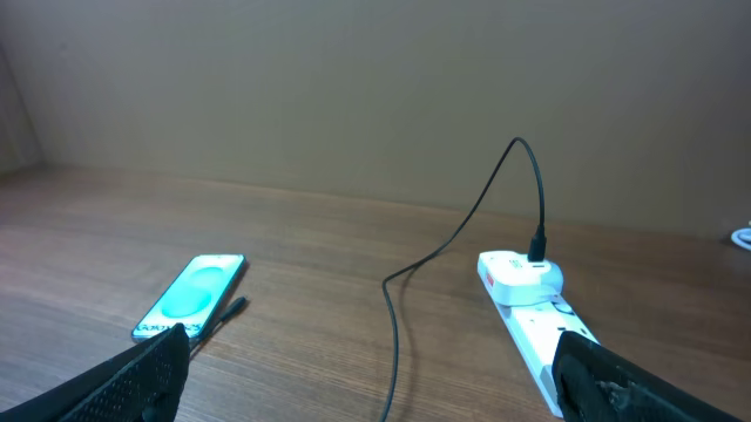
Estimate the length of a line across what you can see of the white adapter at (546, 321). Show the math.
True size ≈ 6.4 cm
Opposite edges: (512, 339), (572, 308)
Apparent size = √((572 − 512)² + (339 − 308)²) = 68 px
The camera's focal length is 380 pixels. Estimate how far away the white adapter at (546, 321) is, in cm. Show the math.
Distance from the camera = focal length × true size / apparent size = 380 × 6.4 / 68 = 35.8 cm
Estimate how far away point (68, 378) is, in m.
0.318
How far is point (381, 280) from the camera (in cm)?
44.2
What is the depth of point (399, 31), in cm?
54.7
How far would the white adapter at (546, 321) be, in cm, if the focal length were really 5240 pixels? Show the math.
Distance from the camera = focal length × true size / apparent size = 5240 × 6.4 / 68 = 493.2 cm
